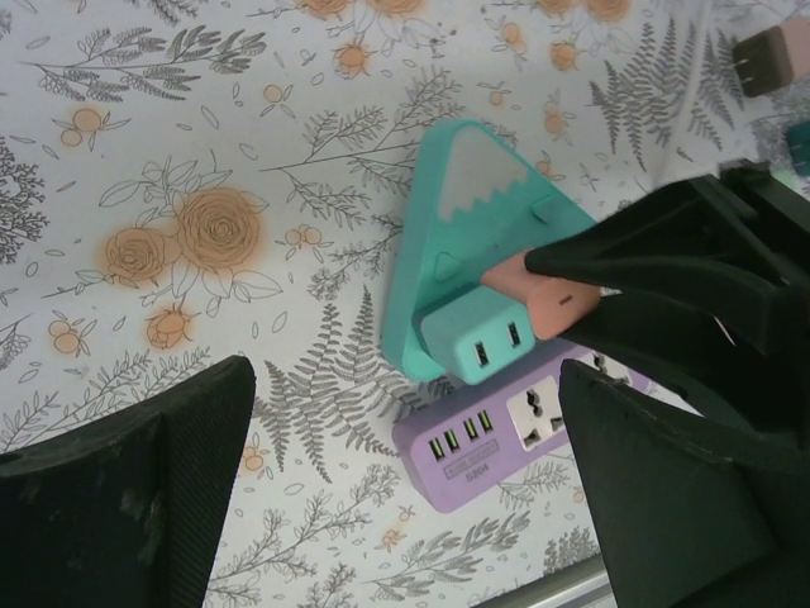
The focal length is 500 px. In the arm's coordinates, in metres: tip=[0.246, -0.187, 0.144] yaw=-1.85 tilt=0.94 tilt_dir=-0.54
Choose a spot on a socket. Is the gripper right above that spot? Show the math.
Socket: pixel (465, 459)
Spot straight below the gripper: (328, 344)
Offset right in the image ~ 0.071 m
Offset up in the image ~ -0.063 m
Image right, in the arm's axes = (cos(yaw), sin(yaw)) = (cos(-1.85), sin(-1.85)) = (-0.276, -0.961)
Image up, in the arm's axes = (-sin(yaw), cos(yaw)) = (0.961, -0.276)
Move = offset right * image right + offset up * image up = 0.071 * (-0.276, -0.961) + (-0.063) * (0.961, -0.276) = (-0.080, -0.051) m
New position = tip + move = (0.246, -0.187) + (-0.080, -0.051) = (0.166, -0.238) m
Length of the move = sqrt((-0.080)**2 + (-0.051)**2) = 0.095 m
Lined up (within 0.02 m)? 0.095 >= 0.02, so no
